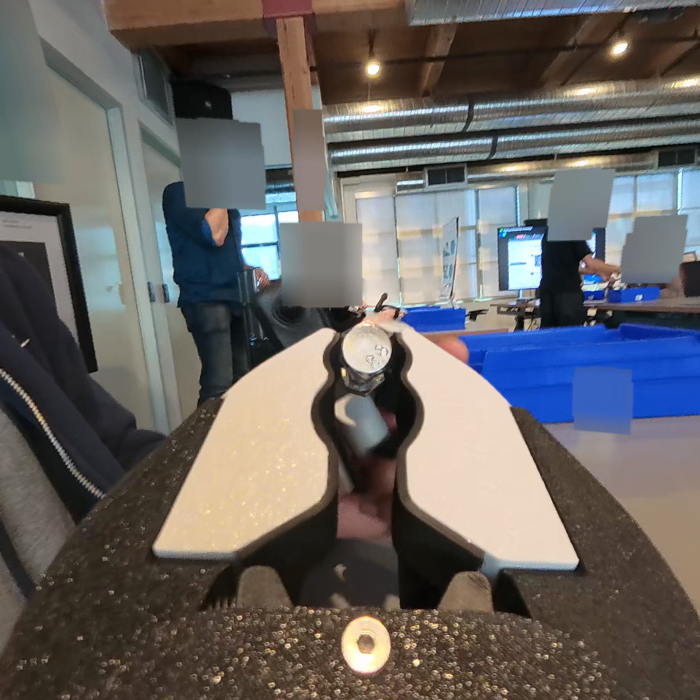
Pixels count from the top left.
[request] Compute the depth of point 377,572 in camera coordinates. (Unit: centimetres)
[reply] About 26.3cm
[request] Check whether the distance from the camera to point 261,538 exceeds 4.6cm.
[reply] Yes
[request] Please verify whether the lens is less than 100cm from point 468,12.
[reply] No
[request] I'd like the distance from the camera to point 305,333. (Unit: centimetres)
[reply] About 28.0cm
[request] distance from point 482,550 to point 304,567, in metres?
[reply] About 0.032m
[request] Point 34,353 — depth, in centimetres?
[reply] About 31.0cm
